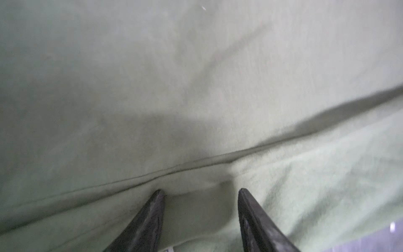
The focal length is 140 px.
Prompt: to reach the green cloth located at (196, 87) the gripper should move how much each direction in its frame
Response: The displacement from the fingertips to the green cloth located at (196, 87) in the end-effector frame is 0.1 inches to the left, 2.5 inches up and 1.5 inches forward.

